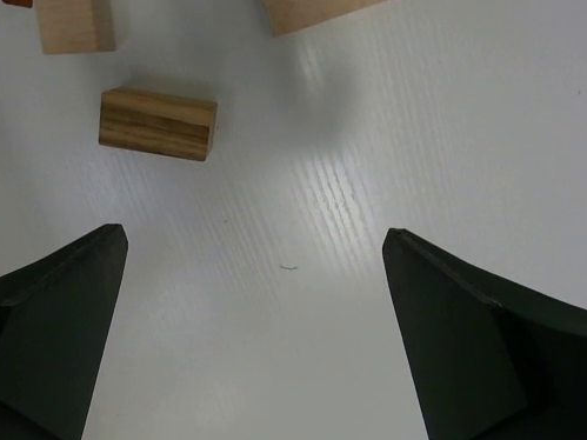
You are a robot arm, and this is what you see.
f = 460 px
**Determine the left-right offset of the tan cube at (77, 25) from the fingertips. (in metres)**
Left 0.089 metres.

**After going 0.07 metres forward, am I still short of the tan cube at (77, 25)?**
Yes.

